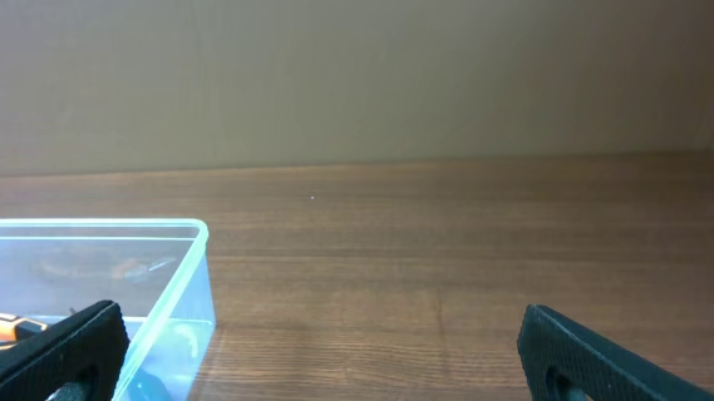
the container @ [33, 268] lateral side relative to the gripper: Left
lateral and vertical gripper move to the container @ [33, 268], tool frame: 250 mm to the left, 146 mm down
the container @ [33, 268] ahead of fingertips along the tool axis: 207 mm
